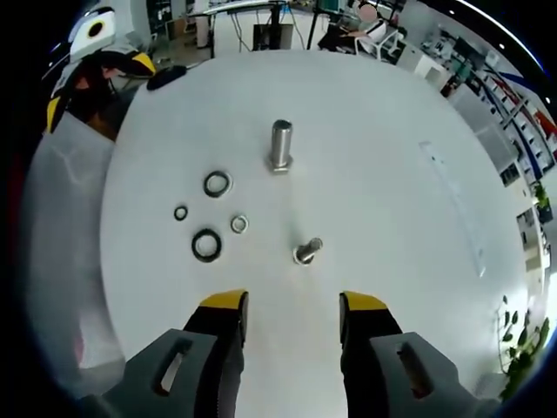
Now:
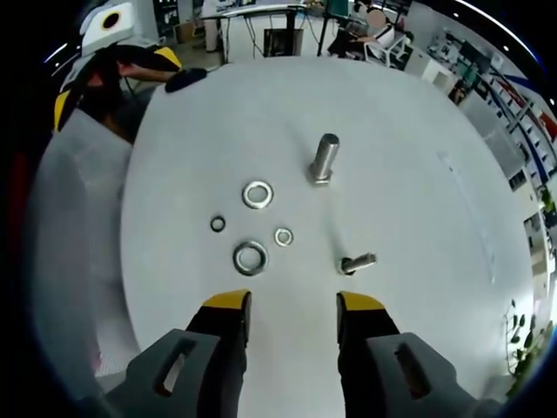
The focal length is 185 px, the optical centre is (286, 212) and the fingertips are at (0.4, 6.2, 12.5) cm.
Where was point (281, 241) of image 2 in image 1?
[236, 228]
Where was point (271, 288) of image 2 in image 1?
[229, 275]
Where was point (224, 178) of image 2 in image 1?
[190, 170]
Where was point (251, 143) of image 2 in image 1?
[217, 135]
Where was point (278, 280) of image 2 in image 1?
[234, 267]
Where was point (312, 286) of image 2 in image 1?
[270, 275]
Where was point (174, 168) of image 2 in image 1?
[147, 163]
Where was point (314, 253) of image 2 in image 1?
[269, 241]
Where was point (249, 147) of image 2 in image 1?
[215, 139]
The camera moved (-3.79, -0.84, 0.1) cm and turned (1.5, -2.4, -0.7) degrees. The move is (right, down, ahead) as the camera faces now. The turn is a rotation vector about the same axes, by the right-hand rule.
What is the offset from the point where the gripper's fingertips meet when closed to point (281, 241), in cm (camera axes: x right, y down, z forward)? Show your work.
In image 1: (236, 228)
Lens distortion: small
Without the rotation = (236, 228) rotated by (-1.5, 2.4, 0.7) degrees = (244, 232)
Disparity in x = 244 − 281 = -37 px
Pixels from centre = 244 − 286 = -42 px
Depth = (focal length × move right − pixels from centre × move ahead) / disparity = (185 × (-3.79) − (-42) × 0.1) / (-37) = (-701.15 − (-4.2)) / (-37) = -696.95 / (-37) = 18.8 cm
Right of the camera = (x − centre x) × depth / focal length = (281 − 286) × 18.8 / 185 = -0.5 cm
Down from the camera = (y − centre y) × depth / focal length = (241 − 212) × 18.8 / 185 = 2.9 cm
Offset = (right, down, depth) − fingertips = (-0.5, 2.9, 18.8) − (0.4, 6.2, 12.5) = (-0.9, -3.3, 6.3) cm
Would closing now pinch that exact spot? no
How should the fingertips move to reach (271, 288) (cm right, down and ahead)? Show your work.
In image 1: (229, 275)
Lens distortion: too large to triangulate
Depth ≈ 16.7 cm
Right of the camera ≈ -1.4 cm
Down from the camera ≈ 7.3 cm
Offset = (right, down, depth) − fingertips = (-1.4, 7.3, 16.7) − (0.4, 6.2, 12.5) = (-1.8, 1.1, 4.2) cm
Would closing now pinch that exact spot? no
